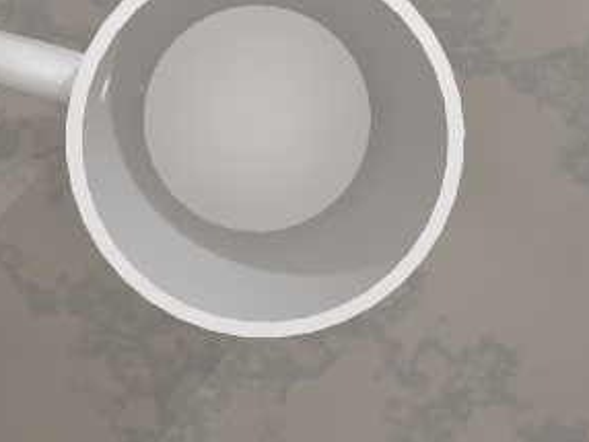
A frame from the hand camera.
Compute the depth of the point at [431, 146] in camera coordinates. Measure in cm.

About 18.4cm

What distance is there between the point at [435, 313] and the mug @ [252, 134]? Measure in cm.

About 8.1cm

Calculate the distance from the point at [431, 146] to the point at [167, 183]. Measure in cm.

About 11.0cm

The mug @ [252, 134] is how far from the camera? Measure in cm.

About 27.0cm

